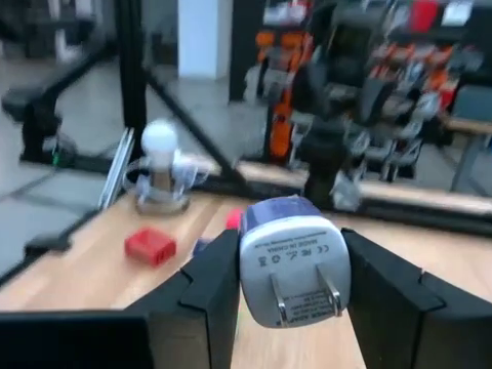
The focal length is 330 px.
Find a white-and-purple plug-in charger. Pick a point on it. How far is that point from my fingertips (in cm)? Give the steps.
Where the fingertips would meet: pixel (289, 243), depth ≈ 10.9 cm
White-and-purple plug-in charger: pixel (288, 251), depth ≈ 8.7 cm
Ahead = object depth - fingertip depth = 8.7 - 10.9 = -2.2 cm
Right of the fingertips ≈ -0.2 cm
Down from the fingertips ≈ -0.2 cm
Straight-line distance = √(ahead² + right² + down²) = √((-2.2)² + (-0.2)² + (-0.2)²) = 2.2 cm
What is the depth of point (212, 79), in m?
5.213
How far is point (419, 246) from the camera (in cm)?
54.0
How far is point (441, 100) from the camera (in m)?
2.004
